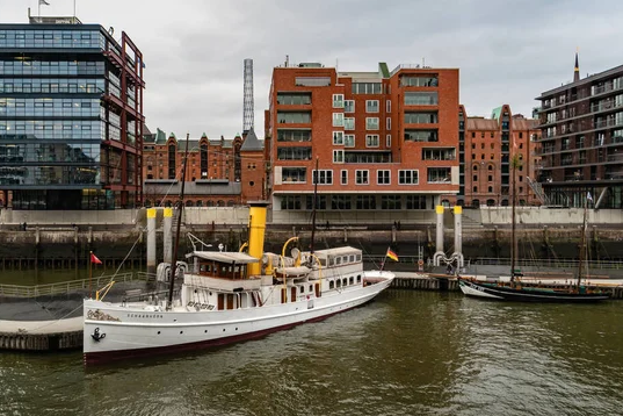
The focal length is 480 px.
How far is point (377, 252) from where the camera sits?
58.0m

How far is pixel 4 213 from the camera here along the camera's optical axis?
66.7 meters

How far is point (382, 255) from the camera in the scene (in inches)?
2262

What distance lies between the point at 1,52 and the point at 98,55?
1253 centimetres

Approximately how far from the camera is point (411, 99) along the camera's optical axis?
64619 mm

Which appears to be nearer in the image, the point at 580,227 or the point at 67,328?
the point at 67,328

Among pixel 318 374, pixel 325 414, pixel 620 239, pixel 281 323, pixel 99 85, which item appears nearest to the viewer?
pixel 325 414

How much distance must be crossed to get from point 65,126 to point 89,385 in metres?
54.9

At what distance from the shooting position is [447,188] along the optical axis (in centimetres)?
6375

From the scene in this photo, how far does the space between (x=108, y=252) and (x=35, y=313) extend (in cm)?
2938

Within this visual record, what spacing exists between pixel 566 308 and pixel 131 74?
7148 centimetres

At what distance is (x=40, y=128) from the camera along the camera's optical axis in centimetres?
6698

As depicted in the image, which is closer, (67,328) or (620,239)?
(67,328)

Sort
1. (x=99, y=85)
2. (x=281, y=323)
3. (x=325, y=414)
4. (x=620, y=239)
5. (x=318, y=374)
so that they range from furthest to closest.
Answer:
(x=99, y=85) → (x=620, y=239) → (x=281, y=323) → (x=318, y=374) → (x=325, y=414)

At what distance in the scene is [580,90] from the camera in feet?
247

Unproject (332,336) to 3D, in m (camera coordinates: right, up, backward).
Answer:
(1.33, -8.11, -30.17)

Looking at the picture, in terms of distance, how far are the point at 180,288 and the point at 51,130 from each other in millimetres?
45031

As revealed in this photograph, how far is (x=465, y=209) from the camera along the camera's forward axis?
69441 millimetres

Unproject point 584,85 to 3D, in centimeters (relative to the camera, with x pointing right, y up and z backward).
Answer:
(4295, 1928, -7432)

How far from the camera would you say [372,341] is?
2888 cm

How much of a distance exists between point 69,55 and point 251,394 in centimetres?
6362

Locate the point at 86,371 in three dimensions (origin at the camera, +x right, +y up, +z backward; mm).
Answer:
(-11041, -8000, -23545)

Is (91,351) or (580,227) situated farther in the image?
(580,227)
